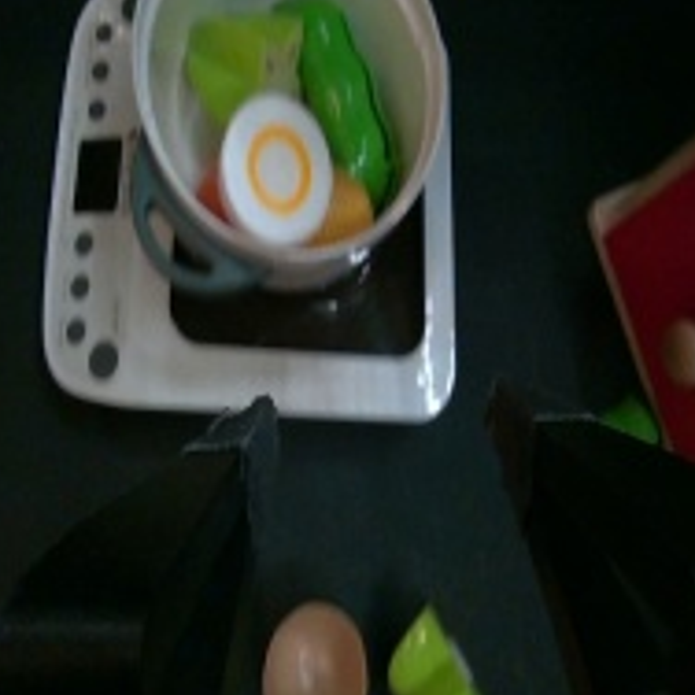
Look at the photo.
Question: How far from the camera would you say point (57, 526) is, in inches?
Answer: Approximately 12.2 in

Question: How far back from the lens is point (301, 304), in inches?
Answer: Approximately 13.2 in

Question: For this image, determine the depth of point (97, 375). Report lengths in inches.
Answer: Approximately 12.4 in

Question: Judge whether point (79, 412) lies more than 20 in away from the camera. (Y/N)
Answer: N

